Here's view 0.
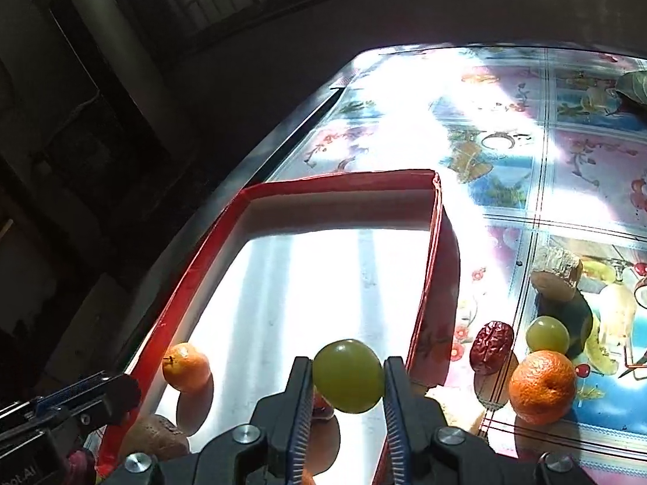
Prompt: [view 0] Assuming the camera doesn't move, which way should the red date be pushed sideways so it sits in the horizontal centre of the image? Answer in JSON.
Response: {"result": "left"}

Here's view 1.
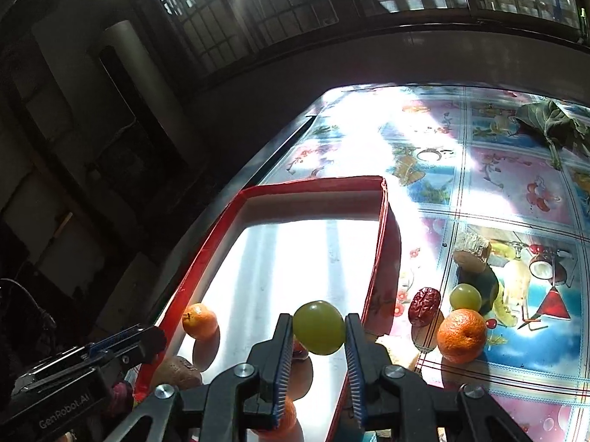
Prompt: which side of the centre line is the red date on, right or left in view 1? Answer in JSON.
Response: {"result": "right"}

